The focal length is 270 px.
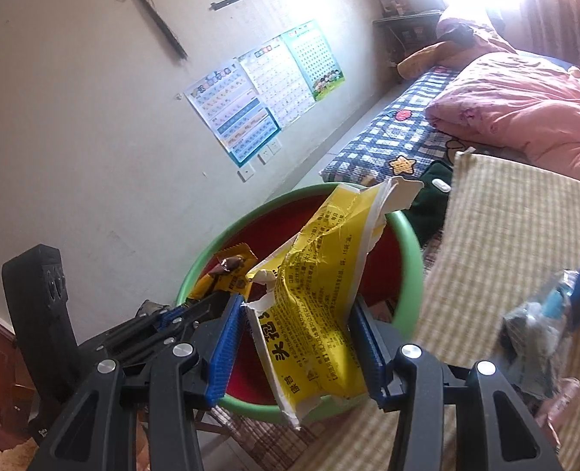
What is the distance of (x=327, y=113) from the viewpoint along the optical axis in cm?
181.1

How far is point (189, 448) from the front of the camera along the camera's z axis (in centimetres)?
4.2

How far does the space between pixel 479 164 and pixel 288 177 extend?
1.57 m

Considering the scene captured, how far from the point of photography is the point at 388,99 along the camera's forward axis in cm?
203.9

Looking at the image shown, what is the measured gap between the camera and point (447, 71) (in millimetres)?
1052

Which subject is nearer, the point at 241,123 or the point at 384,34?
the point at 241,123

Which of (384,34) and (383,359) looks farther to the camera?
(384,34)

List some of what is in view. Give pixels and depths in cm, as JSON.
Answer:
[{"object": "large torn yellow bag", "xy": [317, 290], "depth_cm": 10.5}, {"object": "woven mat", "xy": [511, 211], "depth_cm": 19.9}]

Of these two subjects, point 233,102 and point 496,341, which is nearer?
point 496,341

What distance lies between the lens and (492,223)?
0.20 metres

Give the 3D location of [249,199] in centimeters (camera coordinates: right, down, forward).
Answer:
(-25.6, -22.4, 164.0)

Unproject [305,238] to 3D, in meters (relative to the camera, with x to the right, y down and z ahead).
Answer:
(0.007, 0.001, 0.115)

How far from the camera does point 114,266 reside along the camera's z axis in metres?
1.22

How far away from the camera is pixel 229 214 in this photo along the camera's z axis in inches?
62.49

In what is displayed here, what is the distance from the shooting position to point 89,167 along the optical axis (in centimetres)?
98.8

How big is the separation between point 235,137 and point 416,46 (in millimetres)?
2015

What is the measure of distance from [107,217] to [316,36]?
179.6cm

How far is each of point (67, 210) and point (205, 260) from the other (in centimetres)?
122.8
